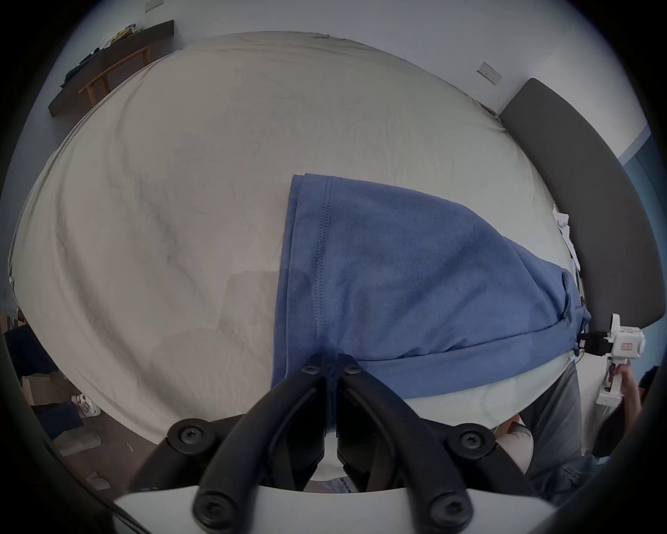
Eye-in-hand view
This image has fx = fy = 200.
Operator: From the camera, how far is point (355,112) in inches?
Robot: 8.6 inches
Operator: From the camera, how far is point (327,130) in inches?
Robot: 7.5 inches
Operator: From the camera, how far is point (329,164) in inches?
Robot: 6.7 inches
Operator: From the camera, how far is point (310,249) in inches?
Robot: 4.9 inches
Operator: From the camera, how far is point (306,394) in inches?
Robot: 2.8 inches
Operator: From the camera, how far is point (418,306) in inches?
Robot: 5.2 inches
